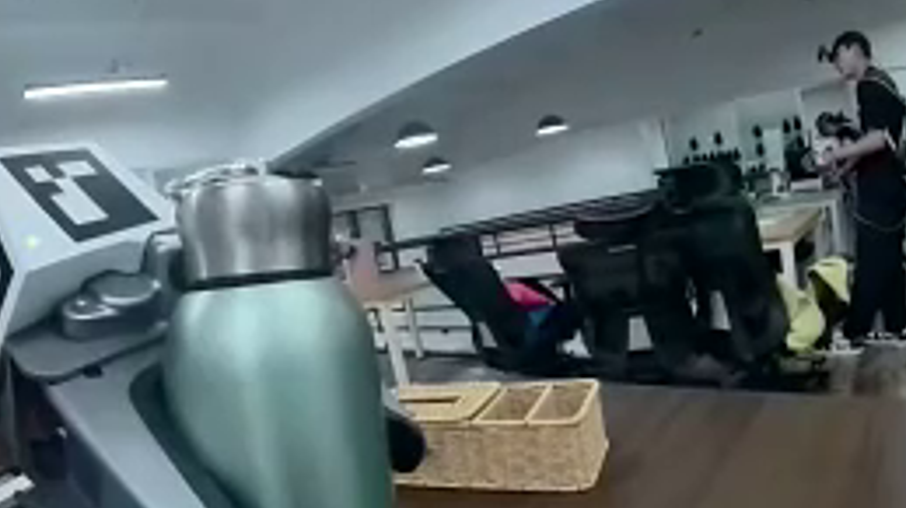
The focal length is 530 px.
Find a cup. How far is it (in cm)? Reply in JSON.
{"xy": [271, 411], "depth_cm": 14.7}
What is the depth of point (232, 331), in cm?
14.7
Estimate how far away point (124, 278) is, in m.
0.176
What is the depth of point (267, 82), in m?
5.164
